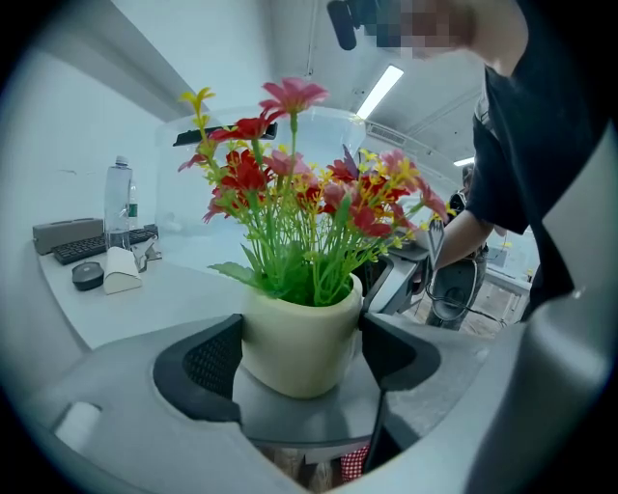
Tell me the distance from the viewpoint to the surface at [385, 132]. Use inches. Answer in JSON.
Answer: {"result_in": 95.2}
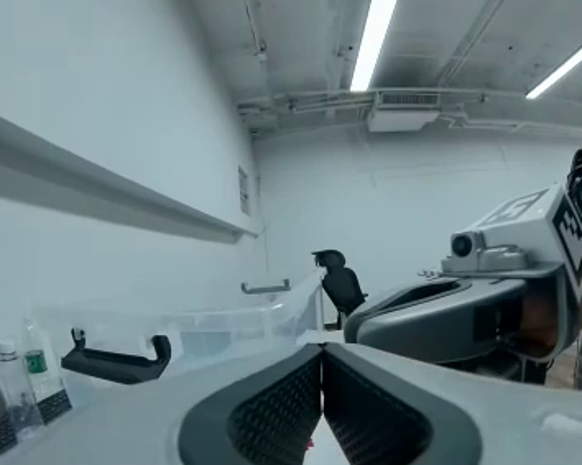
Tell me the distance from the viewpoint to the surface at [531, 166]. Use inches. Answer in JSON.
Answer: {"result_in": 129.5}
